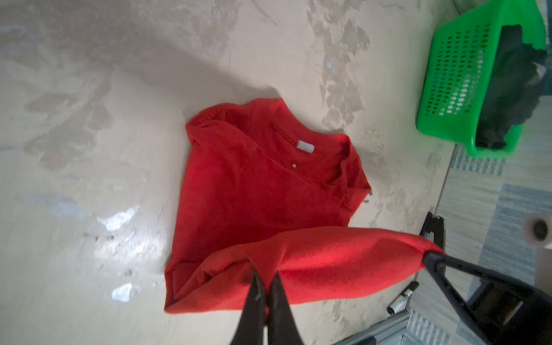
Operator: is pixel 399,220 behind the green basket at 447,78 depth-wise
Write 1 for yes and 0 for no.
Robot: 1
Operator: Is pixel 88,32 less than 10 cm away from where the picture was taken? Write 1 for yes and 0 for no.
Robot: 0
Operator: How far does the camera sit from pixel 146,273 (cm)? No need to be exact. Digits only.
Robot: 19
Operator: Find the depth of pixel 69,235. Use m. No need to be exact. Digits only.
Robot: 0.16
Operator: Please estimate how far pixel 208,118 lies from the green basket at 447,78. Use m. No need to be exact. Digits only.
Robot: 0.43
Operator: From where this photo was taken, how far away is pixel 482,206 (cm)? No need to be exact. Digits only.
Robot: 51
